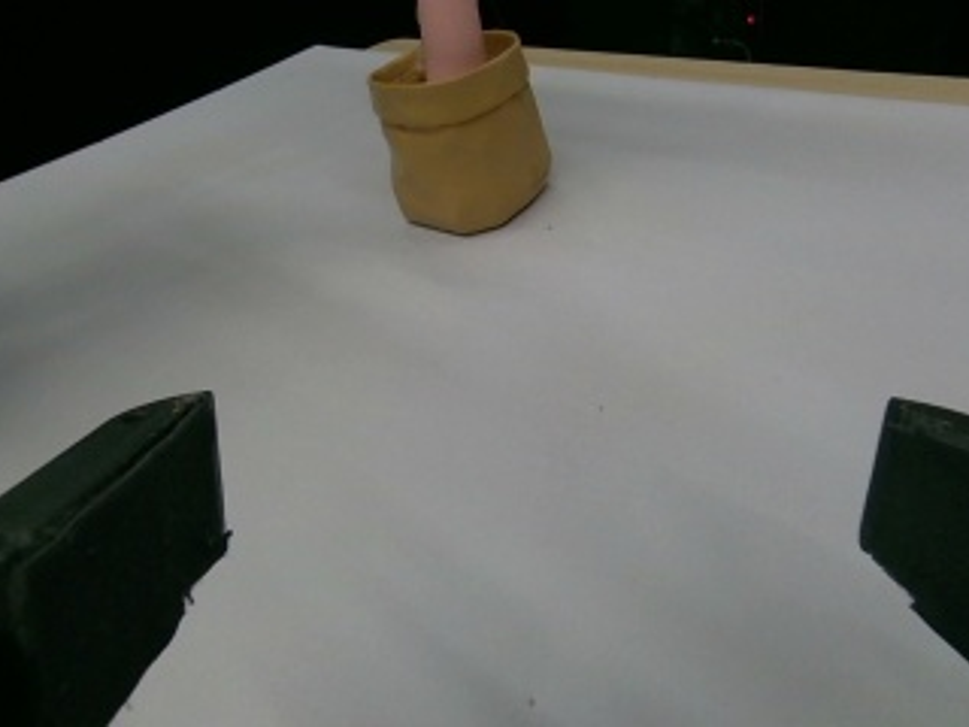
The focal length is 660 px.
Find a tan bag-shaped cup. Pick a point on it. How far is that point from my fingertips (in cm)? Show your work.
Where the fingertips would meet: pixel (526, 401), depth ≈ 11.2 cm
Tan bag-shaped cup: pixel (464, 131), depth ≈ 29.4 cm
Ahead = object depth − fingertip depth = 29.4 − 11.2 = 18.2 cm
Right of the fingertips ≈ -1.3 cm
Down from the fingertips ≈ -11.0 cm
Distance = √(ahead² + right² + down²) = √(18.2² + (-1.3)² + (-11.0)²) = 21.3 cm
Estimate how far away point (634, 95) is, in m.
0.426
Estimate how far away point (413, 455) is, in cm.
22.6
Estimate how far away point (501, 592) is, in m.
0.182
